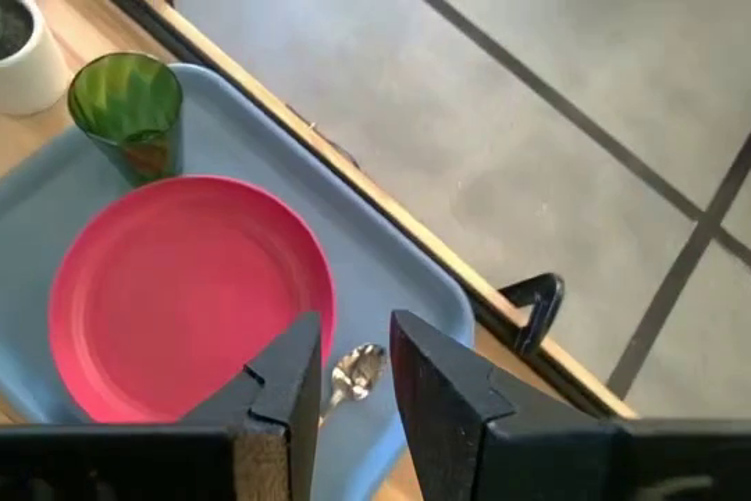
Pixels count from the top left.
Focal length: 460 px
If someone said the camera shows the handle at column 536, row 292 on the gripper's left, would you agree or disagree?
Disagree.
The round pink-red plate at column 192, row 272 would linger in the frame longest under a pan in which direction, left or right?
Left.
